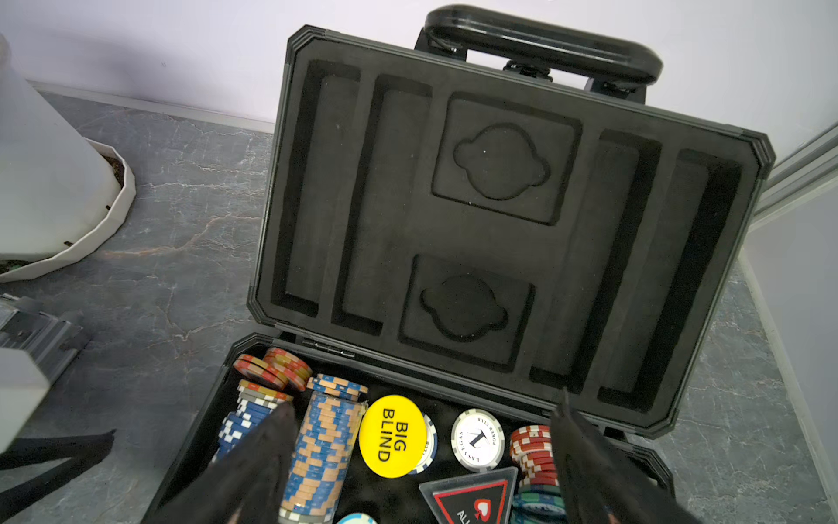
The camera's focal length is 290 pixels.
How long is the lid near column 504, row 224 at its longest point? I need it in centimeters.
About 31.8 cm
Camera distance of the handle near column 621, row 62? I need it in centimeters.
About 15.9 cm
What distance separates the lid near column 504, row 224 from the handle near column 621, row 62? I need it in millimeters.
About 101 mm
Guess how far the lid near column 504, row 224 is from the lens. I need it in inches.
About 7.7 in
